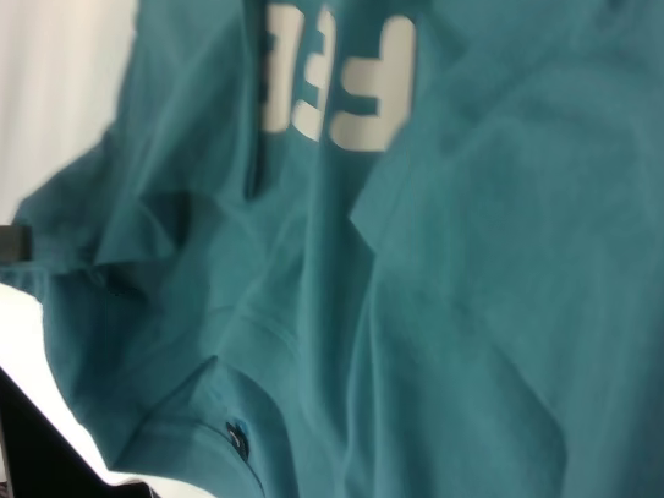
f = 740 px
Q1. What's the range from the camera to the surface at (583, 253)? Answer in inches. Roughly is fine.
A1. 8 inches

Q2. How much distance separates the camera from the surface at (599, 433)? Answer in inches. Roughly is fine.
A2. 8 inches

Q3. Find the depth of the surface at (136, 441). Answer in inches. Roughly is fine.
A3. 16 inches

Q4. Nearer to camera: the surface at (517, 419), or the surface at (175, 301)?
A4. the surface at (517, 419)

